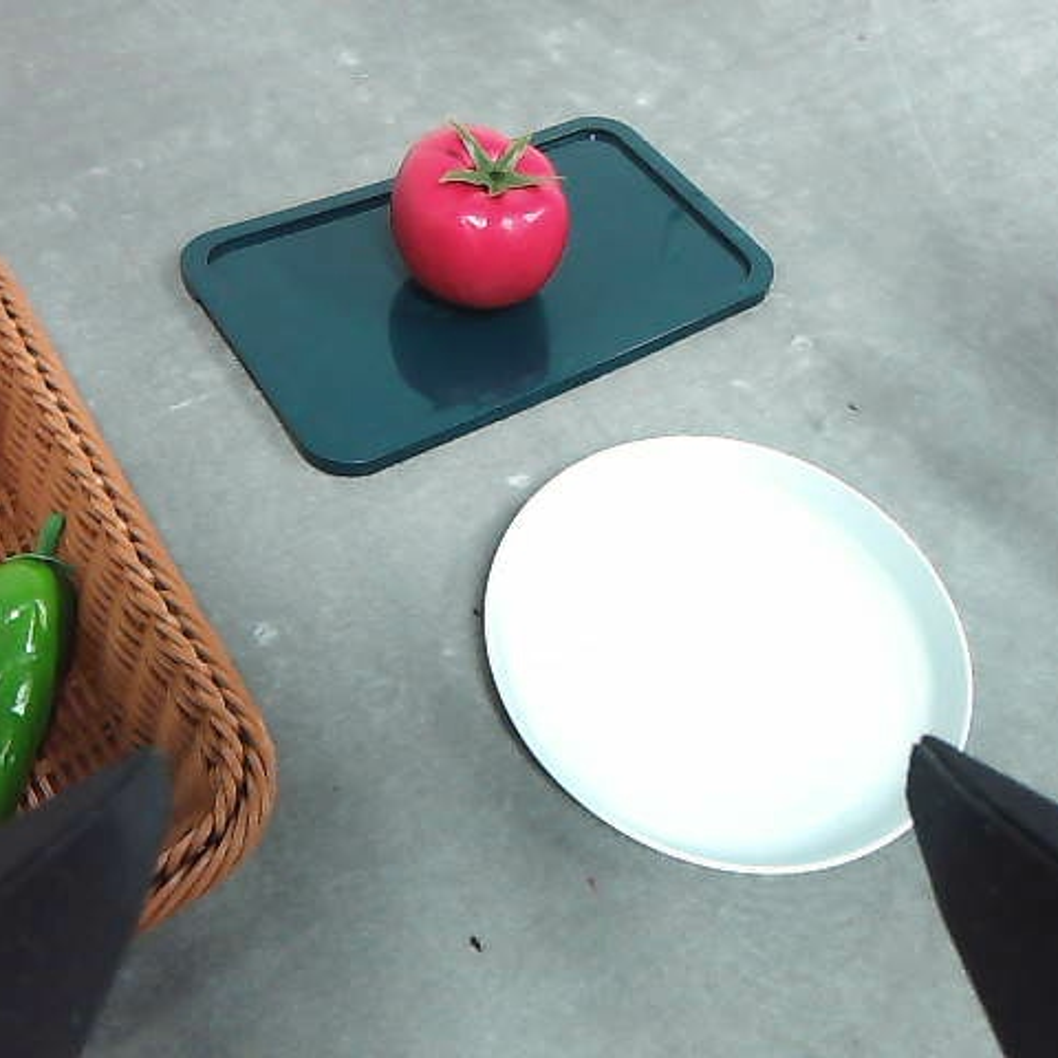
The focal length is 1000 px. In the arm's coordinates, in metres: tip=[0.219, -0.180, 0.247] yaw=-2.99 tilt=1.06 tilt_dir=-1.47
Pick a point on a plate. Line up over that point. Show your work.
Plate: pixel (726, 640)
Going straight down, the gripper lands: below the picture
Offset right in the picture ≈ 0.088 m
Offset up in the picture ≈ 0.163 m
Picture right, in the arm's axes = (cos(yaw), sin(yaw)) = (cos(-2.99), sin(-2.99)) = (-0.989, -0.151)
Picture up, in the arm's axes = (-sin(yaw), cos(yaw)) = (0.151, -0.989)
Move = offset right * picture right + offset up * picture up = 0.088 * (-0.989, -0.151) + 0.163 * (0.151, -0.989) = (-0.062, -0.174) m
Goal = tip + move = (0.219, -0.180) + (-0.062, -0.174) = (0.157, -0.354) m
Distance to move = sqrt((-0.062)^2 + (-0.174)^2) = 0.185 m
Lined up to begin with (within 0.02 m)? 0.185 >= 0.02, so no
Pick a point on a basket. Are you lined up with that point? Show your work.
Basket: pixel (155, 664)
Going straight down, the gripper lands: below the picture
Offset right in the picture ≈ -0.107 m
Offset up in the picture ≈ 0.110 m
Picture right, in the arm's axes = (cos(yaw), sin(yaw)) = (cos(-2.99), sin(-2.99)) = (-0.989, -0.151)
Picture up, in the arm's axes = (-sin(yaw), cos(yaw)) = (0.151, -0.989)
Move = offset right * picture right + offset up * picture up = -0.107 * (-0.989, -0.151) + 0.110 * (0.151, -0.989) = (0.122, -0.093) m
Goal = tip + move = (0.219, -0.180) + (0.122, -0.093) = (0.341, -0.273) m
Distance to move = sqrt(0.122^2 + (-0.093)^2) = 0.153 m
Lined up (within 0.02 m)? 0.153 >= 0.02, so no
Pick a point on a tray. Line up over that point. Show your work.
Tray: pixel (638, 265)
Going straight down, the gripper lands: below the picture
Offset right in the picture ≈ 0.065 m
Offset up in the picture ≈ 0.382 m
Picture right, in the arm's axes = (cos(yaw), sin(yaw)) = (cos(-2.99), sin(-2.99)) = (-0.989, -0.151)
Picture up, in the arm's axes = (-sin(yaw), cos(yaw)) = (0.151, -0.989)
Move = offset right * picture right + offset up * picture up = 0.065 * (-0.989, -0.151) + 0.382 * (0.151, -0.989) = (-0.007, -0.388) m
Goal = tip + move = (0.219, -0.180) + (-0.007, -0.388) = (0.212, -0.568) m
Distance to move = sqrt((-0.007)^2 + (-0.388)^2) = 0.388 m
Lined up to begin with (within 0.02 m)? 0.388 >= 0.02, so no
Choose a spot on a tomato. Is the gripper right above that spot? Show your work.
Tomato: pixel (479, 214)
Going straight down, the gripper lands: below the picture
Offset right in the picture ≈ -0.016 m
Offset up in the picture ≈ 0.330 m
Picture right, in the arm's axes = (cos(yaw), sin(yaw)) = (cos(-2.99), sin(-2.99)) = (-0.989, -0.151)
Picture up, in the arm's axes = (-sin(yaw), cos(yaw)) = (0.151, -0.989)
Move = offset right * picture right + offset up * picture up = -0.016 * (-0.989, -0.151) + 0.330 * (0.151, -0.989) = (0.066, -0.324) m
Goal = tip + move = (0.219, -0.180) + (0.066, -0.324) = (0.285, -0.504) m
Distance to move = sqrt(0.066^2 + (-0.324)^2) = 0.331 m
Lined up (within 0.02 m)? 0.331 >= 0.02, so no
